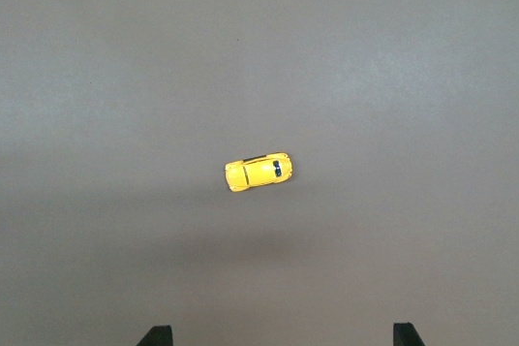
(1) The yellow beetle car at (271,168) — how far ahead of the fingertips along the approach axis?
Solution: 425 millimetres.
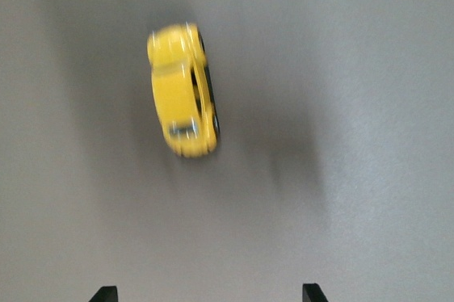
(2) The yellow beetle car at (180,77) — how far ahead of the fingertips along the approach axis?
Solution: 83 millimetres.
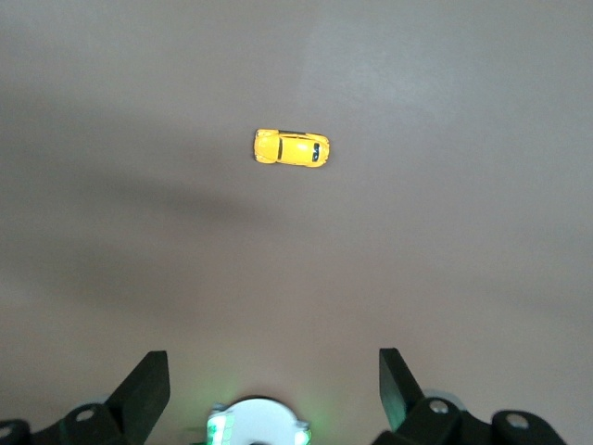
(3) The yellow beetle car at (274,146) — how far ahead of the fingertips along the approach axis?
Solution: 343 millimetres.
